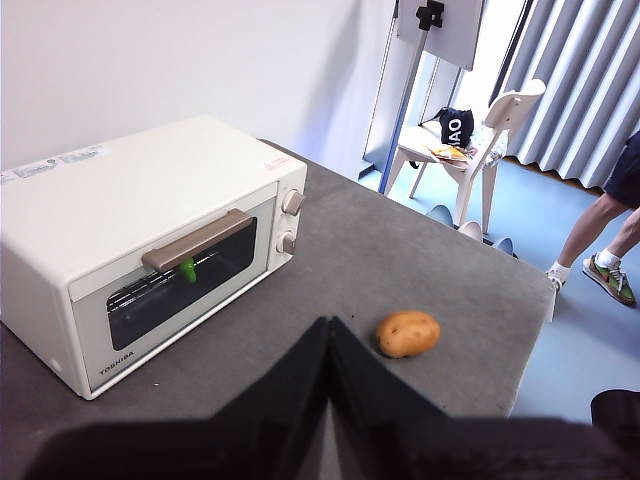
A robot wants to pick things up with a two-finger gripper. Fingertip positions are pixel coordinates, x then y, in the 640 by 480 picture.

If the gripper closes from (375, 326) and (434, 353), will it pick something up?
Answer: Yes

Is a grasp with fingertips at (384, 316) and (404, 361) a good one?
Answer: Yes

